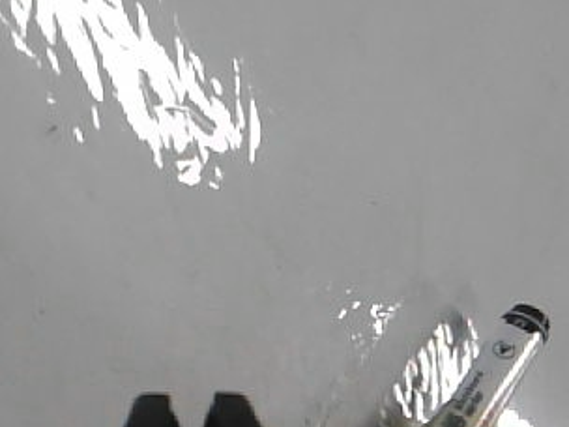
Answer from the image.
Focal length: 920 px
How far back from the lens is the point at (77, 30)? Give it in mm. About 192 millimetres from the camera.
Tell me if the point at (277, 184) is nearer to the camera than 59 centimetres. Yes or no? Yes
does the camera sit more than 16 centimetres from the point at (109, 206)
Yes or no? Yes
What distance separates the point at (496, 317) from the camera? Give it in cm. About 32.5 centimetres.
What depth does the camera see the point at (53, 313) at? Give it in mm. The depth is 194 millimetres.
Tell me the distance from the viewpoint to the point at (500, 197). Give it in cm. It's roughly 31.8 centimetres from the lens.
